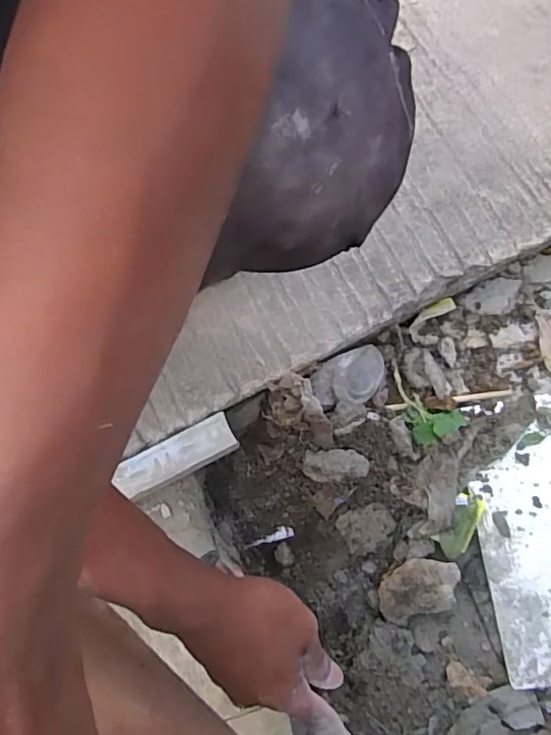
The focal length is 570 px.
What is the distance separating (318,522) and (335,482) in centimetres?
4.4

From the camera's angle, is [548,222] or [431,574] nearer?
[431,574]

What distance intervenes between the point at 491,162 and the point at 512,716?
1.641 ft

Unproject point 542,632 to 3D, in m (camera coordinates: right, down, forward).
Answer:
(0.229, 0.227, 0.483)

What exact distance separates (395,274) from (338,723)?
0.36m

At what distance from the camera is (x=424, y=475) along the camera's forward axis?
51.1cm

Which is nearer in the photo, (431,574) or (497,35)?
(431,574)

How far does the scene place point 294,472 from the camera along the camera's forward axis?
53.3 centimetres

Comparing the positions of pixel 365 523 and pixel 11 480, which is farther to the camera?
pixel 365 523

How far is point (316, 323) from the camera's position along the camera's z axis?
0.51 metres

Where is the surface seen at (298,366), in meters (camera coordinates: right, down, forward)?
(0.020, 0.000, 0.498)

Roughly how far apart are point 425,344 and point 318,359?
13.4 cm

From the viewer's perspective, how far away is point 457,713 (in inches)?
18.99

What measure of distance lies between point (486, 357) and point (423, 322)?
0.07 meters

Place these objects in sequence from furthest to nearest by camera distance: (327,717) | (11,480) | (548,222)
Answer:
(548,222)
(327,717)
(11,480)

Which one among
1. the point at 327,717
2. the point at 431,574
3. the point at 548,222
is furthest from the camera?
the point at 548,222

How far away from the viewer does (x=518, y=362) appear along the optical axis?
0.58m

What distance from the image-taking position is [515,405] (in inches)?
20.60

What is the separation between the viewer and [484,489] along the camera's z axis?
1.696ft

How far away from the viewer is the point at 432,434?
0.52 metres

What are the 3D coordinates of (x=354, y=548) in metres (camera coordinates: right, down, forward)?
(0.070, 0.161, 0.505)

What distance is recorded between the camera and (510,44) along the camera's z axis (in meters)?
0.58

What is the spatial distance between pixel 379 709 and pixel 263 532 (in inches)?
7.07
